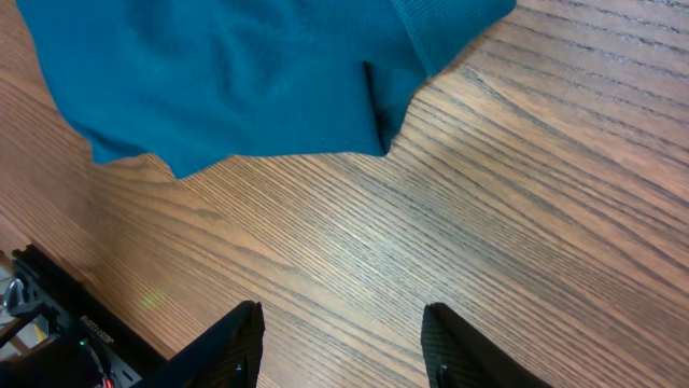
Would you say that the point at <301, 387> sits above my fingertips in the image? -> Nope.
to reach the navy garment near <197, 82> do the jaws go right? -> Nope.
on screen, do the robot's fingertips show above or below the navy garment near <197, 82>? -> Below.
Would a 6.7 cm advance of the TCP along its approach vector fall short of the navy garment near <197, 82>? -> Yep.
